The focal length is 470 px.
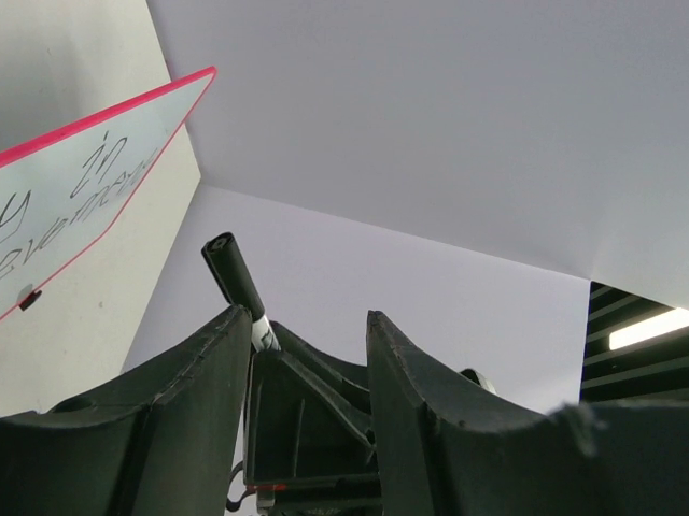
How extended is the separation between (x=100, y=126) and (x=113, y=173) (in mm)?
136

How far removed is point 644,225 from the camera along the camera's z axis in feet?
2.84

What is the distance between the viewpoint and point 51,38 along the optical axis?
48.6cm

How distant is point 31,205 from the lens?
1.029 feet

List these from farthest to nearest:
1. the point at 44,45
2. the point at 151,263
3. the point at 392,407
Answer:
1. the point at 151,263
2. the point at 44,45
3. the point at 392,407

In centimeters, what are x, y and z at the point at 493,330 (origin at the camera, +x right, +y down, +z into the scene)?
(32.0, 15.7, 101.7)

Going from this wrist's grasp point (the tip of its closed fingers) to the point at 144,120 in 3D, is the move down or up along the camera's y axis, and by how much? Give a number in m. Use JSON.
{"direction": "up", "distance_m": 0.141}

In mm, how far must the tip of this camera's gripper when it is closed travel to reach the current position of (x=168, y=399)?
76

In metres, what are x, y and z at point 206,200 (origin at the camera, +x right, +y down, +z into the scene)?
(-0.324, -0.135, 1.078)

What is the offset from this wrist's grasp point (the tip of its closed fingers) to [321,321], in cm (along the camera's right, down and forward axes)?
(-3.8, 11.8, 84.5)

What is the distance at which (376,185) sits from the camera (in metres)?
0.94

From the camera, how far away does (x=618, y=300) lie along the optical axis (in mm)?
2993

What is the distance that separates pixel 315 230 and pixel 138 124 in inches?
27.41

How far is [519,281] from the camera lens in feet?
3.47

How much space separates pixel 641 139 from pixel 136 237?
81.3 cm

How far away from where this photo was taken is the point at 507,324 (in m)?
1.02

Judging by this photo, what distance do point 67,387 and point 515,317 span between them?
2.850 ft

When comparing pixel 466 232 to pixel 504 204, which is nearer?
pixel 504 204

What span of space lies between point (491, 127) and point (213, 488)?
73.6 centimetres

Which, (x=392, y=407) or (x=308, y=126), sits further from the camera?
(x=308, y=126)

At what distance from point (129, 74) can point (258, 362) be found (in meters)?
0.61

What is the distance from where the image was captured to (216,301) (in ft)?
3.23

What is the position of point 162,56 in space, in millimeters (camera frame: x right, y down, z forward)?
(-297, -328, 742)

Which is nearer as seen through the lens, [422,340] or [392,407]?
[392,407]

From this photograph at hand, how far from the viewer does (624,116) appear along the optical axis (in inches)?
26.20

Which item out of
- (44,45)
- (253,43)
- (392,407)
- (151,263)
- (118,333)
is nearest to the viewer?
(392,407)

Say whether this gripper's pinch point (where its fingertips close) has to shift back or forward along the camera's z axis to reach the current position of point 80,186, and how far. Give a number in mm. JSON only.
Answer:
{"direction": "forward", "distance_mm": 230}
